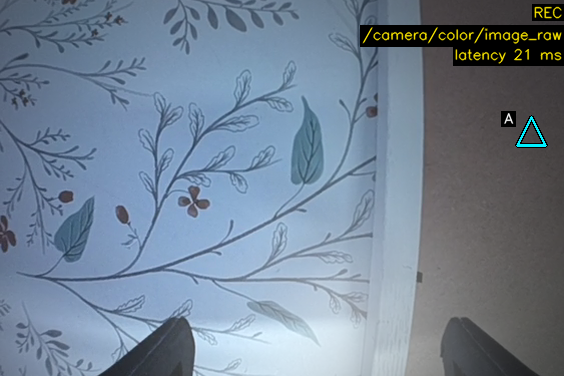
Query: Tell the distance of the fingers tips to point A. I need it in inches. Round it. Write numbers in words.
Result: five inches
